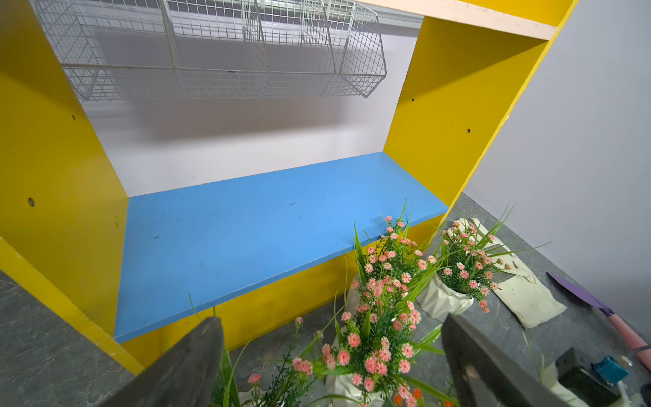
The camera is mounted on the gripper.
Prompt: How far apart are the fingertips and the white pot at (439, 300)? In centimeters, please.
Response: 36.7 centimeters

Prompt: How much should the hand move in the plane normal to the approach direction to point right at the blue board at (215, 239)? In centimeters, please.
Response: left 15.0 centimeters and down 9.3 centimeters

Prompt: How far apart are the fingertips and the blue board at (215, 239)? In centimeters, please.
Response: 25.8 centimeters

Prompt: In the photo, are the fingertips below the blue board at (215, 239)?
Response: yes

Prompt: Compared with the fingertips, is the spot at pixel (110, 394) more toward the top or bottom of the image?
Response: bottom

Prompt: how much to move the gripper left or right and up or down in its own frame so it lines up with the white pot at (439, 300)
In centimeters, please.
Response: right 19.0 centimeters and down 23.0 centimeters

